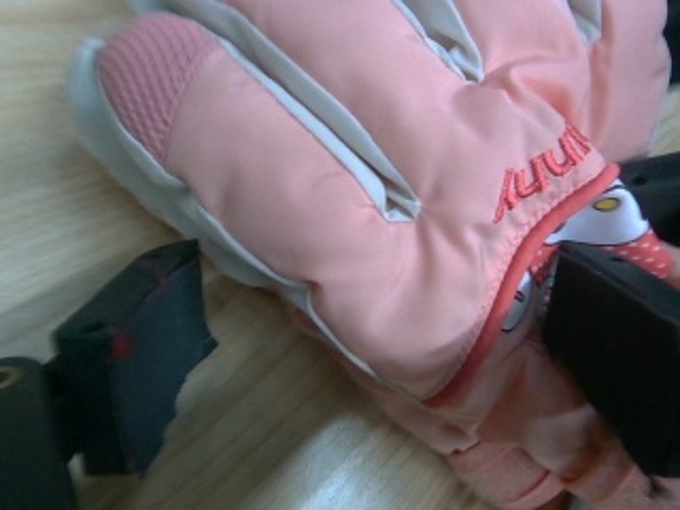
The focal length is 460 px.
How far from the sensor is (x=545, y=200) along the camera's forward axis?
85 millimetres

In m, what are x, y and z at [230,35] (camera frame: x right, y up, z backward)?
(-0.020, 0.040, -0.083)

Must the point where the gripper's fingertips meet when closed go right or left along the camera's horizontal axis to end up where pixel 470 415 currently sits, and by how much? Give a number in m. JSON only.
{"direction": "right", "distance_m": 0.021}

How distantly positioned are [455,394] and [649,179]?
0.180 ft

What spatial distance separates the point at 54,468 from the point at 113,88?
0.06 m

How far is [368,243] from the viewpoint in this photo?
0.291ft

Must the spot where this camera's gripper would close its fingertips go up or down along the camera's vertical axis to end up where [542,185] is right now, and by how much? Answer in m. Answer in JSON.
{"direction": "up", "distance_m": 0.020}

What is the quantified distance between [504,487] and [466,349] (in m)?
0.04

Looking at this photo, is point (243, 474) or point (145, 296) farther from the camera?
point (243, 474)

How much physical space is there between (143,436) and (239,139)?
54 mm

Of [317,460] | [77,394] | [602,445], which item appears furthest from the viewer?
[317,460]

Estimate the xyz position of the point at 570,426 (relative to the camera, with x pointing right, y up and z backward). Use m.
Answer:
(0.043, -0.032, -0.087)

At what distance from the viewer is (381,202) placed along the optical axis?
0.09 meters

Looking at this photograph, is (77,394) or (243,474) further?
(243,474)

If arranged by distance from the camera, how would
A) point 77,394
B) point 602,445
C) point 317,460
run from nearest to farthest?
point 77,394, point 602,445, point 317,460

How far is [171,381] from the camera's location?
0.08m

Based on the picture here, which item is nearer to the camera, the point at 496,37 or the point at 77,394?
the point at 77,394

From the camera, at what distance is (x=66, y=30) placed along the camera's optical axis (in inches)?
4.62

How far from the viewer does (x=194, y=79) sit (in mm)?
81

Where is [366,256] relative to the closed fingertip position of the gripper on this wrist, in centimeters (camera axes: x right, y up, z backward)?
(-0.3, 0.7, 2.5)

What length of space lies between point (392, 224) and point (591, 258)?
3.6cm

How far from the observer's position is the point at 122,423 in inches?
2.52

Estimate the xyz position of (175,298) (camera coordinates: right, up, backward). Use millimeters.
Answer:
(-28, -7, -79)

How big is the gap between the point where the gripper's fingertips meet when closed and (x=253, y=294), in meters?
0.03

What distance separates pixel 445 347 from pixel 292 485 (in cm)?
4.8

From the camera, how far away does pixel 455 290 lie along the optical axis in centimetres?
9.1

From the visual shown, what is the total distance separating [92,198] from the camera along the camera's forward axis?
10.6 centimetres
